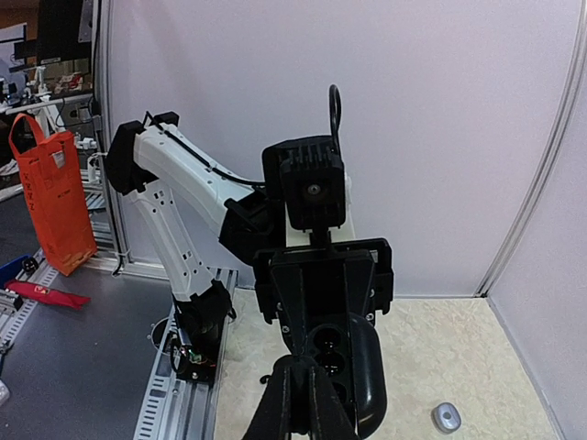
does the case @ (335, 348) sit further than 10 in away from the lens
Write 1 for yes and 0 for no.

0

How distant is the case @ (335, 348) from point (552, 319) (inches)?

29.4 in

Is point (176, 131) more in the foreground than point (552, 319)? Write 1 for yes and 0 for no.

1

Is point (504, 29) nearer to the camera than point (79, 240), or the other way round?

point (504, 29)

